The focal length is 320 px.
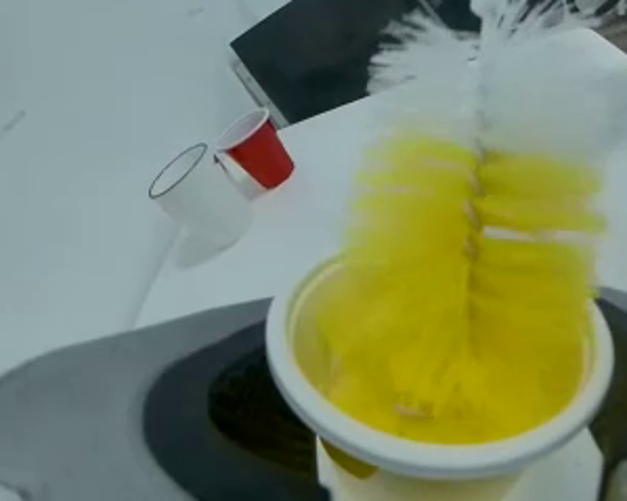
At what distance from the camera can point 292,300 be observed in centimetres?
8.9

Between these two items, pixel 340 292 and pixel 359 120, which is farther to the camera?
pixel 359 120

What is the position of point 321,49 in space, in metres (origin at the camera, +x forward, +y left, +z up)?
(0.518, 0.009, 0.359)

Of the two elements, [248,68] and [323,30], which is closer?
[323,30]

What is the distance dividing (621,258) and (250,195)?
1.299 ft

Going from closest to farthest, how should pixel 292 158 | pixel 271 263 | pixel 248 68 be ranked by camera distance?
pixel 271 263 < pixel 292 158 < pixel 248 68

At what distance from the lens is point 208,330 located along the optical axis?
83 millimetres

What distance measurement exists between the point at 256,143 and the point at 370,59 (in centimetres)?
31.5

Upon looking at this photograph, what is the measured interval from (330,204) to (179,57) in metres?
0.415

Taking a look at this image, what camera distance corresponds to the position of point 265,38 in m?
0.532

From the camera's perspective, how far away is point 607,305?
0.060 meters

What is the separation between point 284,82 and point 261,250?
41.4 centimetres

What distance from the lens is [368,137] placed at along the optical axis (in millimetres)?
358

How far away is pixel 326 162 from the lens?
0.373m

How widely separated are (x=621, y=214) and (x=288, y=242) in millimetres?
282

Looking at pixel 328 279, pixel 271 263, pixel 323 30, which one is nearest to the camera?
pixel 328 279

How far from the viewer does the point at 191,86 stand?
1.727 ft

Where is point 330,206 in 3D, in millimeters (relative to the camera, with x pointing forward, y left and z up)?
(320, -15, 42)

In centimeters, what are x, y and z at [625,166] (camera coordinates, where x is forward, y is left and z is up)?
(14.2, -21.1, 4.4)

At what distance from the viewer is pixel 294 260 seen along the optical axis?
0.304m

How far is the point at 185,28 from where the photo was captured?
51.1 cm

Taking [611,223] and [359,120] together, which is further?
[359,120]

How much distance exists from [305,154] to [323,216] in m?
0.137
